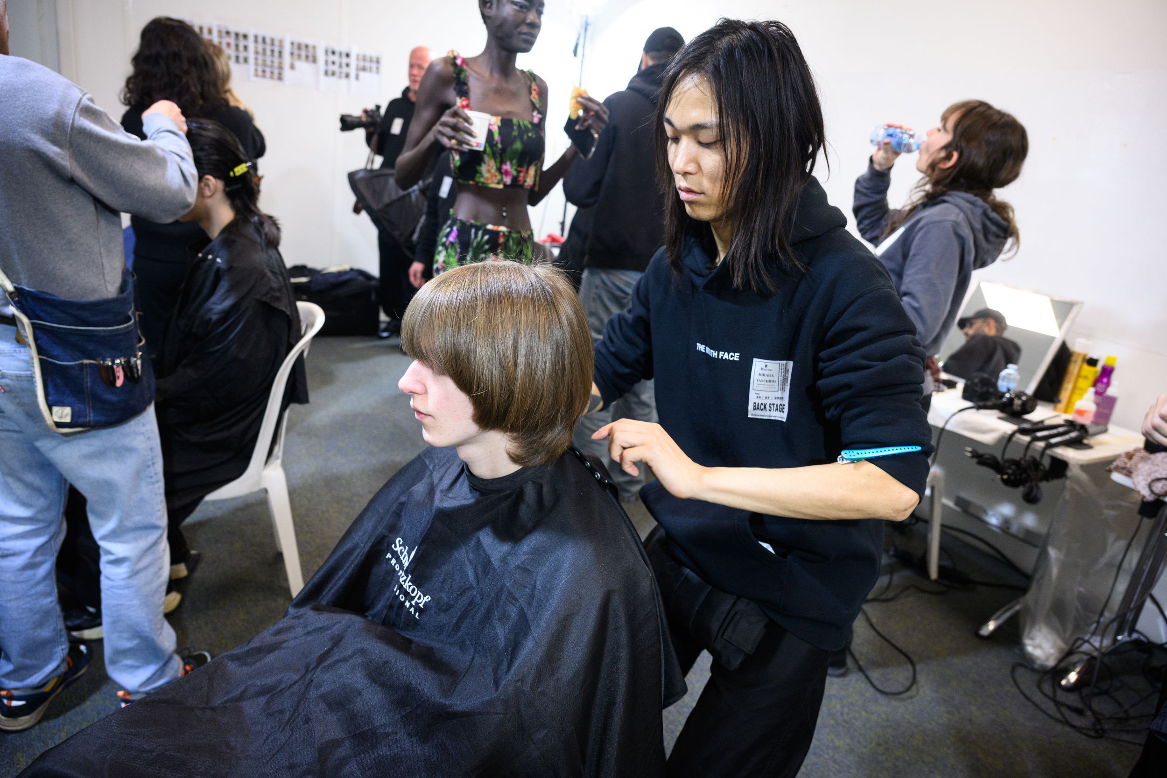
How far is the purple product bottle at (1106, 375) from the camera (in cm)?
231.8
